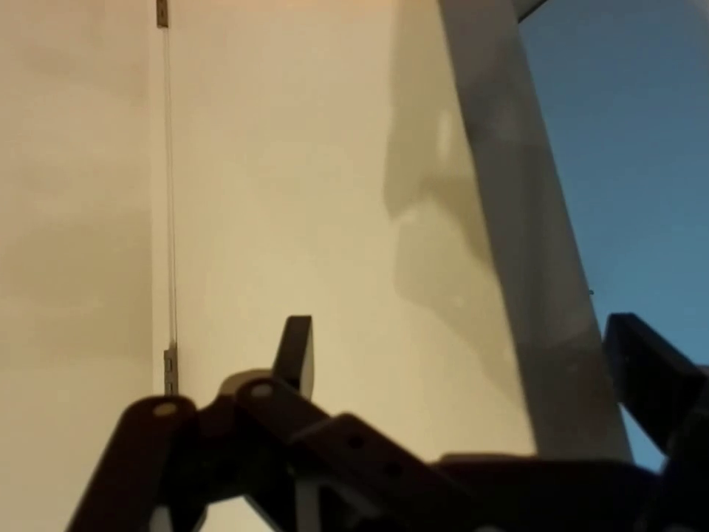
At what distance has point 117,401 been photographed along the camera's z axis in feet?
2.878

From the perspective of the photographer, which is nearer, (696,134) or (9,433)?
(9,433)

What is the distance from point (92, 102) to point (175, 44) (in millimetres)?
190

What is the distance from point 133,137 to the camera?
103.2 cm

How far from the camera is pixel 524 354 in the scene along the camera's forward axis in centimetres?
14.8

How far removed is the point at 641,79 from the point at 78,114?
4.202ft

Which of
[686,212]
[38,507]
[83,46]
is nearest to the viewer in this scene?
[38,507]

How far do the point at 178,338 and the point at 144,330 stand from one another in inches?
3.88

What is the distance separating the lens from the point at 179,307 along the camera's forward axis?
2.780ft

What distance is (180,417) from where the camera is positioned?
0.104 meters

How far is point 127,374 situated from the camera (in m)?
0.897

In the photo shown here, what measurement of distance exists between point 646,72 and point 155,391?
1.330 m

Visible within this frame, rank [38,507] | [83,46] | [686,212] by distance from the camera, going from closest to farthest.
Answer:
[38,507] → [83,46] → [686,212]

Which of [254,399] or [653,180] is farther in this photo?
[653,180]

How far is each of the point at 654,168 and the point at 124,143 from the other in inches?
45.80

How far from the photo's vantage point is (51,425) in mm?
817

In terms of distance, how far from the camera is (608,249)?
1364mm

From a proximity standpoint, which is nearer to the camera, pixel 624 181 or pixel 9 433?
pixel 9 433

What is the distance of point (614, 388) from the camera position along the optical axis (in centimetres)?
15.2

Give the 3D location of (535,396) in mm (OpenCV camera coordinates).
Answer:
(48, 35, 145)

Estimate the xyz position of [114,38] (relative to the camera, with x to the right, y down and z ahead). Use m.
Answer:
(-0.475, -0.452, 1.078)

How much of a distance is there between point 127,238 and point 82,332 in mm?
184

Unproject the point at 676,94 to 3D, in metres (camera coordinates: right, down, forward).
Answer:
(0.740, -0.393, 1.243)
